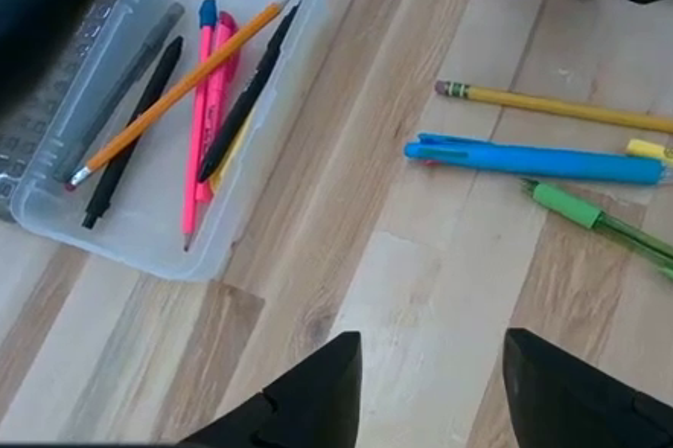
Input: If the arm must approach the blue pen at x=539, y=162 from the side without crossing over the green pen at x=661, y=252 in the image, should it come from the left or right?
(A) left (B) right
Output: (A) left
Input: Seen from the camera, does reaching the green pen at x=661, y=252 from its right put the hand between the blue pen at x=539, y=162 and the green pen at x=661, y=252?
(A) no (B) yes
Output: (A) no
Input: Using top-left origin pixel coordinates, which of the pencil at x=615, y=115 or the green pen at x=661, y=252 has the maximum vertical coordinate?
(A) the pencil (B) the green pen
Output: (B) the green pen
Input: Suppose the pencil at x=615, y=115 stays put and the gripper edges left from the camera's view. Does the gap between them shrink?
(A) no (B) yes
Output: (A) no
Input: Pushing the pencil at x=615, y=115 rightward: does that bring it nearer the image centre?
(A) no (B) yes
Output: (A) no
